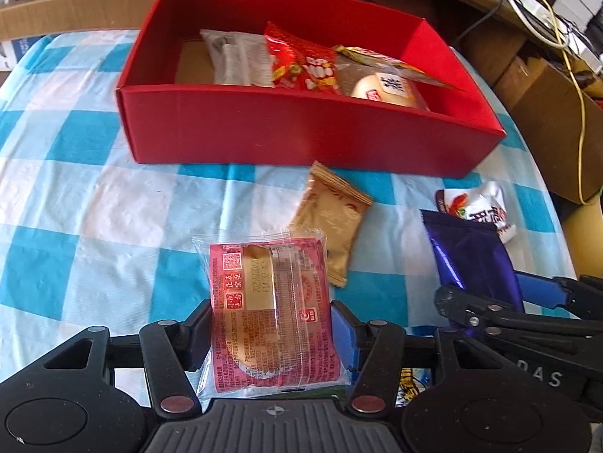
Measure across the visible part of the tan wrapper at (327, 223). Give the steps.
Physical size ≈ 4.3 cm
Edge pixels: (295, 213), (356, 233)
Size in the image = √((356 - 295)² + (233 - 213)²) = 64 px
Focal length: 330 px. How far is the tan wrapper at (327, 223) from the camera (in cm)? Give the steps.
Distance from the camera = focal length · physical size / size in the image = 330 · 4.3 / 64 = 22.2 cm
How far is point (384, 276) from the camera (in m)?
0.212
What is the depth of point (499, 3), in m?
0.258
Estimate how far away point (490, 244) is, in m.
0.184
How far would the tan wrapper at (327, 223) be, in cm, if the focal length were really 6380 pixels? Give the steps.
Distance from the camera = focal length · physical size / size in the image = 6380 · 4.3 / 64 = 428.7 cm
